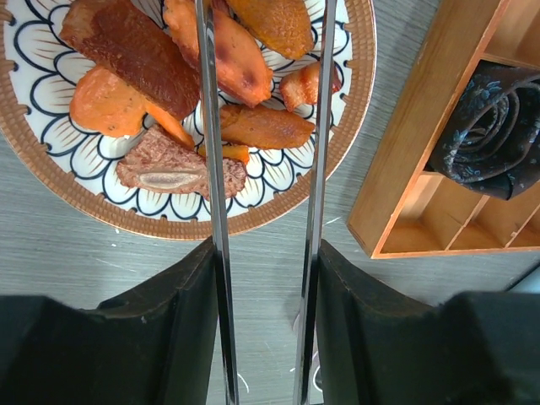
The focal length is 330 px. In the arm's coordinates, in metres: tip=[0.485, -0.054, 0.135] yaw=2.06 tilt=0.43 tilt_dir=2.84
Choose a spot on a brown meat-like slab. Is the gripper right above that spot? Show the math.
Brown meat-like slab: pixel (110, 31)
Where the gripper would land: (228, 166)
Offset right in the picture ≈ -0.051 m
Offset up in the picture ≈ 0.079 m
Picture right, in the arm's axes = (cos(yaw), sin(yaw)) = (cos(2.06), sin(2.06)) = (-0.470, 0.883)
Picture up, in the arm's axes = (-sin(yaw), cos(yaw)) = (-0.883, -0.470)
Move = offset right * picture right + offset up * picture up = -0.051 * (-0.470, 0.883) + 0.079 * (-0.883, -0.470) = (-0.046, -0.082) m
Goal = tip + move = (0.485, -0.054) + (-0.046, -0.082) = (0.439, -0.136) m
Distance to move = sqrt((-0.046)^2 + (-0.082)^2) = 0.094 m
Lined up (within 0.02 m)? 0.094 >= 0.02, so no
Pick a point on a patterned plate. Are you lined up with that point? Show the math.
Patterned plate: pixel (73, 159)
Where the gripper would land: (228, 166)
Offset right in the picture ≈ -0.089 m
Offset up in the picture ≈ 0.010 m
Picture right, in the arm's axes = (cos(yaw), sin(yaw)) = (cos(2.06), sin(2.06)) = (-0.470, 0.883)
Picture up, in the arm's axes = (-sin(yaw), cos(yaw)) = (-0.883, -0.470)
Move = offset right * picture right + offset up * picture up = -0.089 * (-0.470, 0.883) + 0.010 * (-0.883, -0.470) = (0.033, -0.083) m
Goal = tip + move = (0.485, -0.054) + (0.033, -0.083) = (0.518, -0.137) m
Distance to move = sqrt(0.033^2 + (-0.083)^2) = 0.089 m
Lined up (within 0.02 m)? 0.089 >= 0.02, so no
